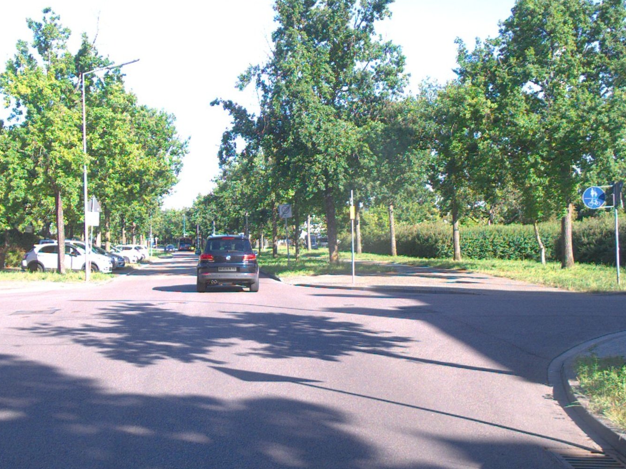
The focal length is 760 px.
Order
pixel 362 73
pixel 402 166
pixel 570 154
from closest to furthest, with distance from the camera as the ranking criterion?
pixel 570 154 → pixel 362 73 → pixel 402 166

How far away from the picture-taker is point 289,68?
30.7 m

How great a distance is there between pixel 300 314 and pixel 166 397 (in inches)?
297

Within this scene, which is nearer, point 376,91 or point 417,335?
point 417,335

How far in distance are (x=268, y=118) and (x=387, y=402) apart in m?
29.1

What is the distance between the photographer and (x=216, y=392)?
23.9 ft

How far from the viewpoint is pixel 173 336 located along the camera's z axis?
1149 centimetres

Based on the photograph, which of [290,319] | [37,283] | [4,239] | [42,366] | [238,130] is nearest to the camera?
[42,366]

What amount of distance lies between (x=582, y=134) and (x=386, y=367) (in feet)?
60.1

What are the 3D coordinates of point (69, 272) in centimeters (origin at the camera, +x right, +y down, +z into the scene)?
(-1082, 162, 3310)

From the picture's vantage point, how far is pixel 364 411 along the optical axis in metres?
6.59

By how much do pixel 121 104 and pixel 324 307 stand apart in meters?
20.1

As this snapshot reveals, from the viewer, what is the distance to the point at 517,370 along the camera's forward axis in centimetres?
877

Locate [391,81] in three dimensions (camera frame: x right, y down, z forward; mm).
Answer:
(3333, -6212, 32476)

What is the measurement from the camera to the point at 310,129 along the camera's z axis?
30955 mm

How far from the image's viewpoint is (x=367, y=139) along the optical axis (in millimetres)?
31506

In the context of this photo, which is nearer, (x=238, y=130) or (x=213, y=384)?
(x=213, y=384)

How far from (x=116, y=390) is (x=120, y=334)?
4.56 m

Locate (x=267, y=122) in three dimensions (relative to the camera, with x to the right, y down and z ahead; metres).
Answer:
(-2.08, -4.85, 34.33)

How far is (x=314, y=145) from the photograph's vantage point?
34.7m

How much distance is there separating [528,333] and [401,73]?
23.3 metres

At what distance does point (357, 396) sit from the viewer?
723 centimetres

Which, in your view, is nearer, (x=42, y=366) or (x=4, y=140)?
(x=42, y=366)
